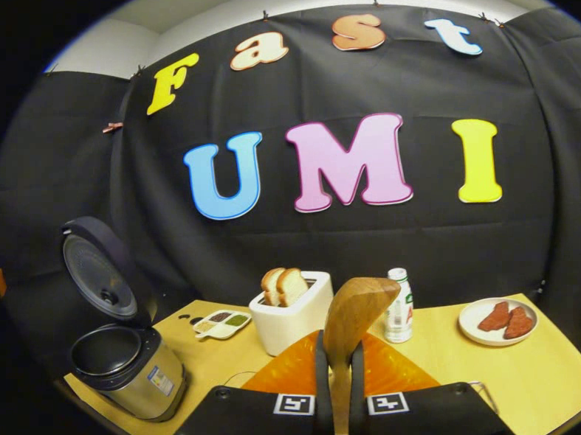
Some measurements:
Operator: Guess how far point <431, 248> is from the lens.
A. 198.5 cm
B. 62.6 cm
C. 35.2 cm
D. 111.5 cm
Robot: B.
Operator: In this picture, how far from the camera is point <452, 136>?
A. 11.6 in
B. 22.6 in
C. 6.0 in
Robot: B.
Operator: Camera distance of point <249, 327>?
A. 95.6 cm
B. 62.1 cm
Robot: B.
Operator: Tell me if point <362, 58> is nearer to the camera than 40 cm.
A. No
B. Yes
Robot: A.
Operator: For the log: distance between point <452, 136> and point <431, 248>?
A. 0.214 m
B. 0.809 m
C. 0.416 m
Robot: C.
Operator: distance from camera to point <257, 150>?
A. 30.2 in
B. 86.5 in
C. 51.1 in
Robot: A.
